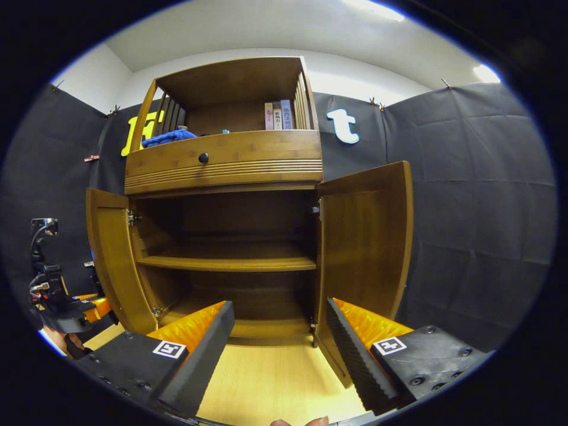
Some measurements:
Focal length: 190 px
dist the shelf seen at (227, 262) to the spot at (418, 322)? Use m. 1.115 m
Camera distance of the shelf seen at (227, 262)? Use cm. 49.2 cm
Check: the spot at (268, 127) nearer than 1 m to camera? Yes
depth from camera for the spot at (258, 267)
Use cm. 46.4 cm
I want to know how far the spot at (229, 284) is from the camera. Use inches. 32.8 in
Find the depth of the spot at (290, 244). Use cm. 70.8 cm
